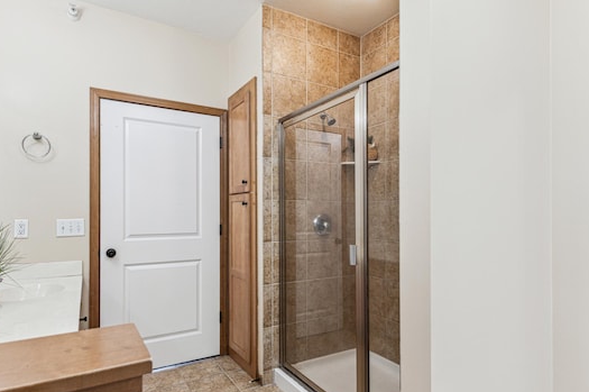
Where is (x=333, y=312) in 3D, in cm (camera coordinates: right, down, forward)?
(24, 73, 212)

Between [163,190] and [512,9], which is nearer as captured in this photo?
[512,9]

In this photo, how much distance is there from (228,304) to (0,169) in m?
1.84

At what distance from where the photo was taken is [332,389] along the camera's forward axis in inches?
77.6

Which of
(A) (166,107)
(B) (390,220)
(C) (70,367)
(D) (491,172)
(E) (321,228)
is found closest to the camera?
(C) (70,367)

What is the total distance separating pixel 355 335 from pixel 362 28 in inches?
92.0

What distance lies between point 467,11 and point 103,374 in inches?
60.6

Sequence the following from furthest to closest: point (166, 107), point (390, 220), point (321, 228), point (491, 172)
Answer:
point (166, 107), point (321, 228), point (390, 220), point (491, 172)

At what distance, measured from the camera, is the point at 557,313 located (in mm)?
1630

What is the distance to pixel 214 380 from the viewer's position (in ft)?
7.65

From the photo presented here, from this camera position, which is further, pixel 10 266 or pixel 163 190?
pixel 163 190

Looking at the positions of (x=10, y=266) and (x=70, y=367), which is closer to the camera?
(x=70, y=367)

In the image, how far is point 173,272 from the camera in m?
2.59

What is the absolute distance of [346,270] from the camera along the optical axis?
1.99 m

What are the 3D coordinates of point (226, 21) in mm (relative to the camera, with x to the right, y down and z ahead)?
(-531, -1327, 2646)

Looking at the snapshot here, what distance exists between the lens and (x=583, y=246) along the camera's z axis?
61.6 inches

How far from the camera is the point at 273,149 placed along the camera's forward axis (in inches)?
96.7

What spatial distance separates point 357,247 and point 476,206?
2.27 feet

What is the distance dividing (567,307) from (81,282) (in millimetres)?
2642

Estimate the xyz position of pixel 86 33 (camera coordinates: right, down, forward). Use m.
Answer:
(-1.46, -1.14, 2.36)

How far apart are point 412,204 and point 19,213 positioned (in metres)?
2.34

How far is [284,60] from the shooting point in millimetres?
2506

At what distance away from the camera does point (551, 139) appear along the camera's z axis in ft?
5.53
